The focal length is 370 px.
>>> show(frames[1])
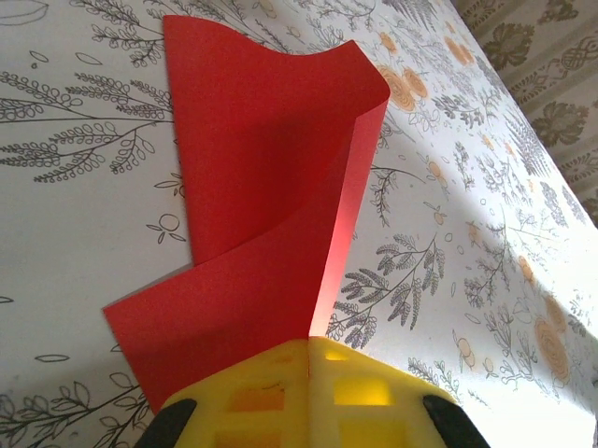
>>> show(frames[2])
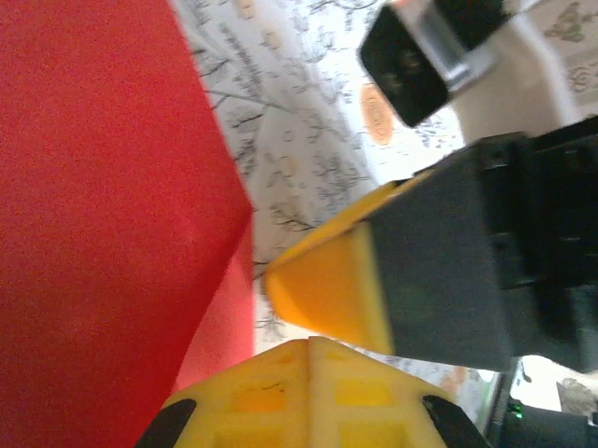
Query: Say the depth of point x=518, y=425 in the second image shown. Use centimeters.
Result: 32.2cm
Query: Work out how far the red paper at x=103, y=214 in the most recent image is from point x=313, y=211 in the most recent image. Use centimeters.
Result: 8.9cm
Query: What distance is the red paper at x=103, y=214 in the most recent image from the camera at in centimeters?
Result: 9.5cm
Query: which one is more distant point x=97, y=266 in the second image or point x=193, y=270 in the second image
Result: Point x=193, y=270 in the second image
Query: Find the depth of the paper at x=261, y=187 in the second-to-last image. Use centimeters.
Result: 12.4cm
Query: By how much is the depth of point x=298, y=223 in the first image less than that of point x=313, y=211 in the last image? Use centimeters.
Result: 4.7cm
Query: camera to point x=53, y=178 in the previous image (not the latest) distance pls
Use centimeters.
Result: 9.2cm
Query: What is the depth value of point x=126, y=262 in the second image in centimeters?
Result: 9.8cm
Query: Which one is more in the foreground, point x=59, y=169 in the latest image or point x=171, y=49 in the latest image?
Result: Point x=59, y=169 in the latest image
